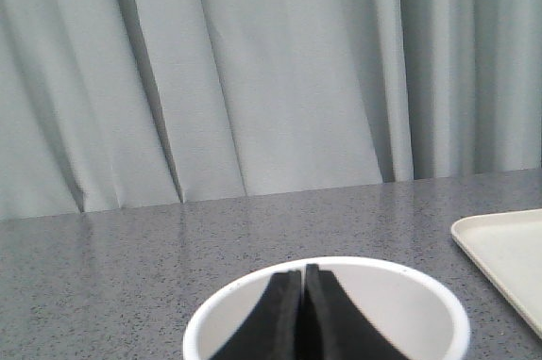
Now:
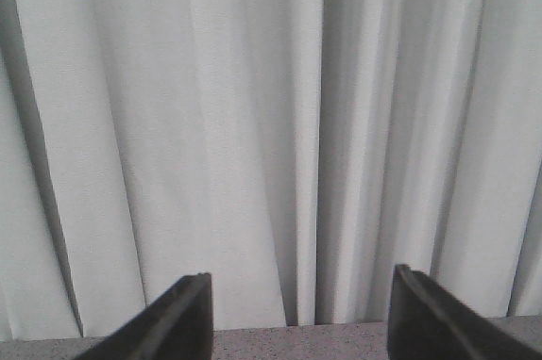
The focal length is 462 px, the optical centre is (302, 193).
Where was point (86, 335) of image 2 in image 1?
[186, 200]
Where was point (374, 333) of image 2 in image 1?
[483, 179]
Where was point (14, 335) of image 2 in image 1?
[120, 203]
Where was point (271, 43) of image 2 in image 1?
out of view
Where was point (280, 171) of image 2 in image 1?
[360, 7]
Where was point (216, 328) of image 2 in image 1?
[311, 189]
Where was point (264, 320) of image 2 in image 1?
[360, 178]
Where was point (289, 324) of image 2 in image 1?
[386, 181]
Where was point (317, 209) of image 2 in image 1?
[403, 48]
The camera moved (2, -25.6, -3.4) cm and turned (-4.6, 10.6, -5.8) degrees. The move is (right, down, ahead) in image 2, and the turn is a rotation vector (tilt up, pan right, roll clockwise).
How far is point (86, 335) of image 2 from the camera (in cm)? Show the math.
Match in image 1: (186, 200)
Lens distortion: small
With the camera's turn undone = (186, 200) rotated by (4.6, -10.6, 5.8) degrees = (91, 145)
Disparity in y = 145 - 335 = -190 px
Pixels from centre = 145 - 193 = -48 px
Depth = (focal length * move down - pixels from centre * move ahead) / disparity = (462 * (-25.6) - (-48) * (-3.4)) / (-190) = (-11827.2 - 163.2) / (-190) = -11990.4 / (-190) = 63.1 cm
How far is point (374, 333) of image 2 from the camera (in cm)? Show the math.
Match in image 1: (483, 179)
Lens distortion: small
With the camera's turn undone = (483, 179) rotated by (4.6, -10.6, 5.8) degrees = (393, 157)
Disparity in y = 157 - 333 = -176 px
Pixels from centre = 157 - 193 = -36 px
Depth = (focal length * move down - pixels from centre * move ahead) / disparity = (462 * (-25.6) - (-36) * (-3.4)) / (-176) = (-11827.2 - 122.4) / (-176) = -11949.6 / (-176) = 67.9 cm
